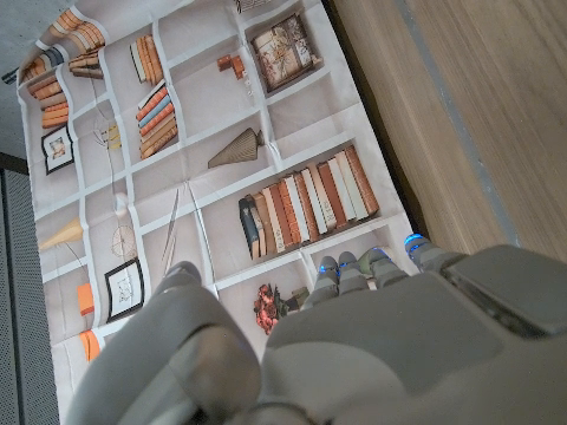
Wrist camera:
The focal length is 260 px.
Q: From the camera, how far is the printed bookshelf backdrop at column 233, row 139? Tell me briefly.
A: About 57.8 cm.
